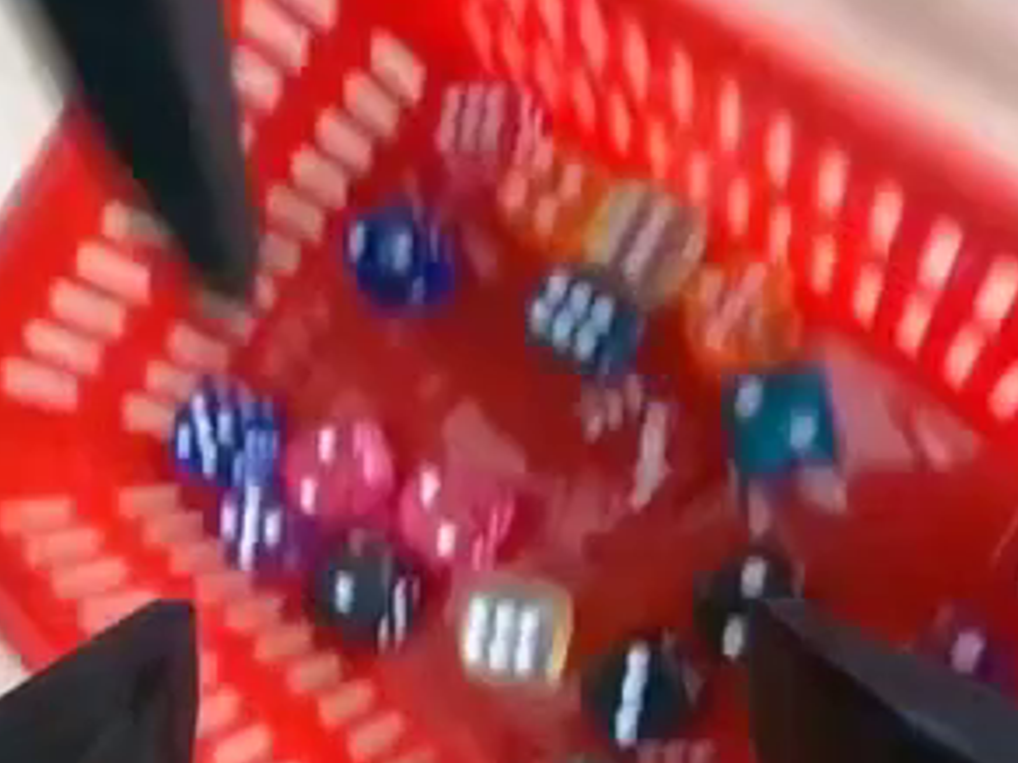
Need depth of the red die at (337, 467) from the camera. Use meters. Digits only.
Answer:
0.184
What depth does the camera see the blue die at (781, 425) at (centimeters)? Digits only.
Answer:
15.5
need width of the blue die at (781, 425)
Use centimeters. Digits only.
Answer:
1.3
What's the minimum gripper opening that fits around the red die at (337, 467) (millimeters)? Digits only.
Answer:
18
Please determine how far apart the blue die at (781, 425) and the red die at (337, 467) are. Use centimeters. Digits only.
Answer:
6.9
